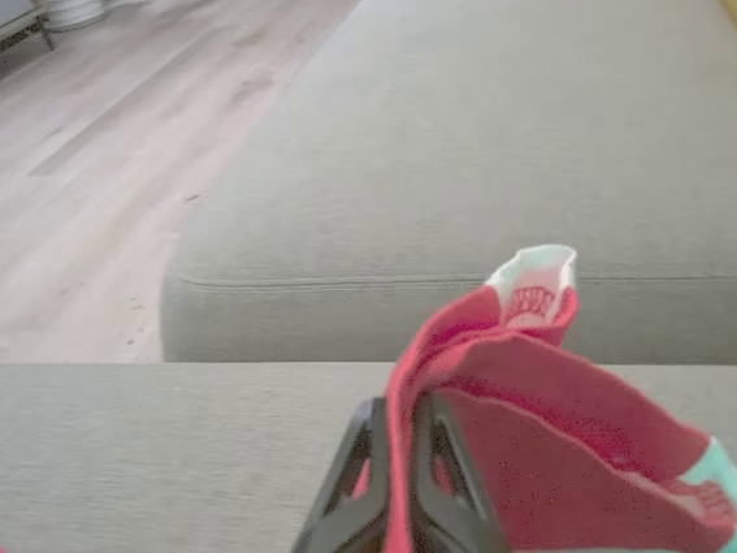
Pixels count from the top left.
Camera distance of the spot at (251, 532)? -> Around 26.4 centimeters.
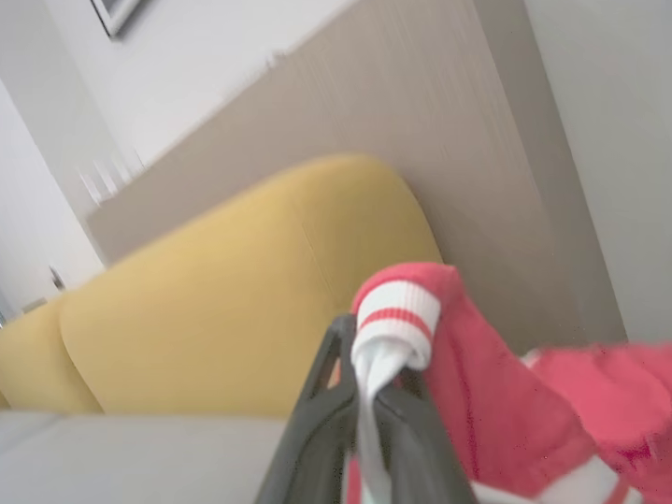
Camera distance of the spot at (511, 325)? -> Around 80.5 centimeters.
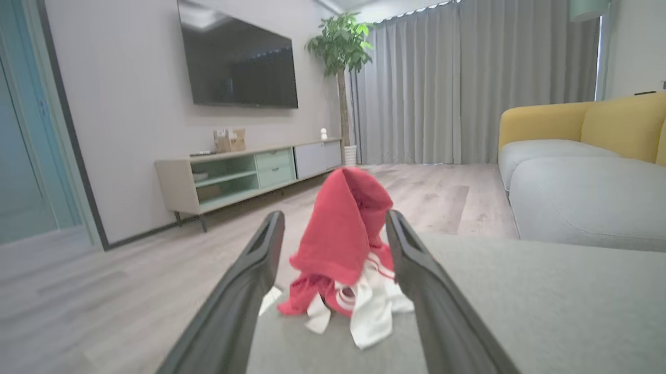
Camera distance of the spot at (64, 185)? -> Around 209.7 centimeters.
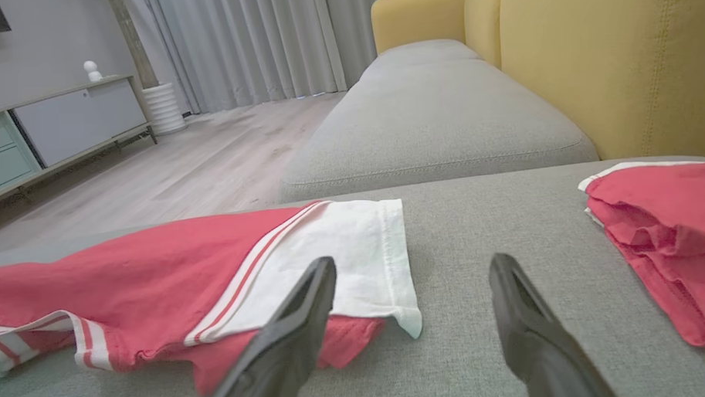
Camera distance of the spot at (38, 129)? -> Around 223.6 centimeters.
